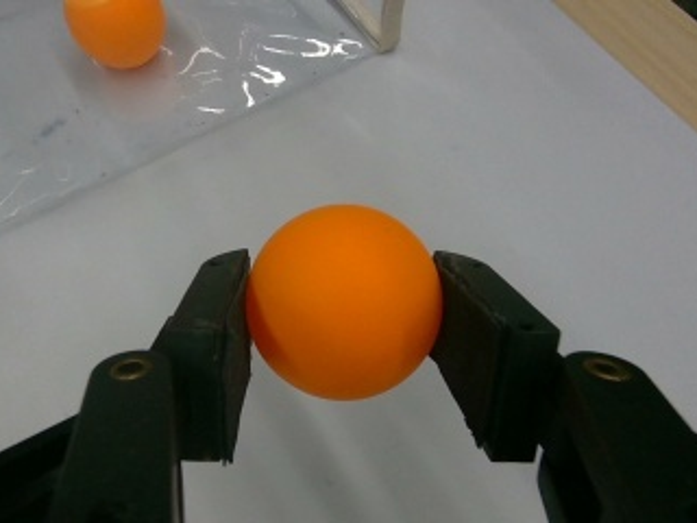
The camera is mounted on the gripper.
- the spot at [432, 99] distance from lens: 22.7 cm
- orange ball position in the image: [343, 301]
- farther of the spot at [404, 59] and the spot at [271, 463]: the spot at [404, 59]
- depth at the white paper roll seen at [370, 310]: no white paper roll in view
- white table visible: yes
